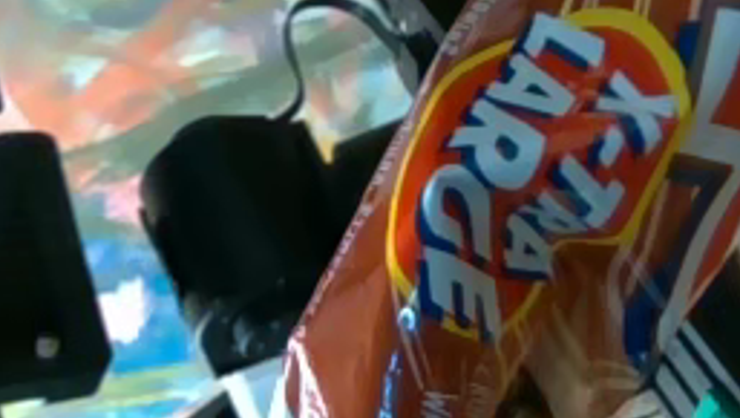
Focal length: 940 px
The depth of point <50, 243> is 230 millimeters.
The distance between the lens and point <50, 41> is 941 millimeters.
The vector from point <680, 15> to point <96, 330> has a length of 207 millimeters.
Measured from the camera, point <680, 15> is 79 millimeters away.
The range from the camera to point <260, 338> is 323 millimeters.
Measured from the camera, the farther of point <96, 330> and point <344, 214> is point <344, 214>.
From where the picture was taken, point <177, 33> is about 996 millimeters away.
